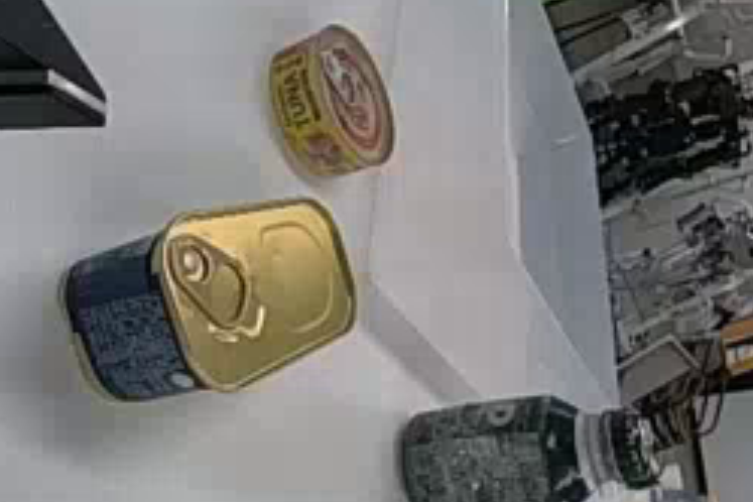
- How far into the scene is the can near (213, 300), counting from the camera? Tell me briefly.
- The camera sees the can near (213, 300) at a depth of 20 centimeters.
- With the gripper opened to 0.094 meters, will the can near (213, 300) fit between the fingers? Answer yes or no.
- Yes.
